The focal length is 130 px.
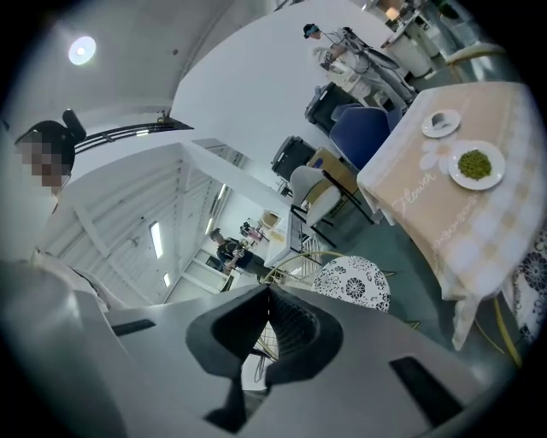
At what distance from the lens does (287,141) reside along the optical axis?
4.936ft

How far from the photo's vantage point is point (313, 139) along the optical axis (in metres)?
1.89

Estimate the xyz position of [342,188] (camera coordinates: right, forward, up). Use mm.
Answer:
(626, 1021, 283)

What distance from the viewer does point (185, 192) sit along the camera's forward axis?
243.4 cm

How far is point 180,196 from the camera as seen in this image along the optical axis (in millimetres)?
2481

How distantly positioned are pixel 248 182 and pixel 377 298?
5.650 feet

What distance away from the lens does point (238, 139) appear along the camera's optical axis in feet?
6.98

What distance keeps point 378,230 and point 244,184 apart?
63.28 inches

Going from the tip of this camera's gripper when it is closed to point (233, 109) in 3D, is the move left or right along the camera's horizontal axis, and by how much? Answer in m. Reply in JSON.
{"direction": "left", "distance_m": 0.628}

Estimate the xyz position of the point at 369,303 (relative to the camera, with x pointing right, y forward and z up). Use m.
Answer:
(0.359, 0.352, -0.297)

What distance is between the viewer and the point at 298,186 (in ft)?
4.45

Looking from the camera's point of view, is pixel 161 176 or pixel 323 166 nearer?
pixel 323 166

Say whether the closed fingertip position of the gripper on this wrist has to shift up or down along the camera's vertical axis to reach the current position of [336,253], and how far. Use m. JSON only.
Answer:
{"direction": "down", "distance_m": 0.115}

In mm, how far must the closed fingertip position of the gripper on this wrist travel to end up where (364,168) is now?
653

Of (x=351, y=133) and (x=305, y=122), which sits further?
(x=305, y=122)

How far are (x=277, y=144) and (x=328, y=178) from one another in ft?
4.88

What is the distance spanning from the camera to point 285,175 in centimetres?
170.7

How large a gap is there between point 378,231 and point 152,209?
10.521 ft

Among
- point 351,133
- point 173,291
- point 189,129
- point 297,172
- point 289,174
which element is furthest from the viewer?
point 173,291

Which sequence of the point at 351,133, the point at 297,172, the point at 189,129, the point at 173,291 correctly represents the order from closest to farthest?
the point at 351,133, the point at 297,172, the point at 189,129, the point at 173,291

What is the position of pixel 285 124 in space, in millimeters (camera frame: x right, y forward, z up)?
(260, 1848, 1606)

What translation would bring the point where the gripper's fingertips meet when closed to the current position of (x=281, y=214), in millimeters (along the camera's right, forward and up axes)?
(168, 1714, 150)

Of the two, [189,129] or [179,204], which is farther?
[179,204]

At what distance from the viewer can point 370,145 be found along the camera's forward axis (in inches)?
23.86

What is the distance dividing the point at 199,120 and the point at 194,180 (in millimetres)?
1313

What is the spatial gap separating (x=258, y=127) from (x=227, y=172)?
1.07 metres

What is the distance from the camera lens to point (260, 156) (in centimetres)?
225.0
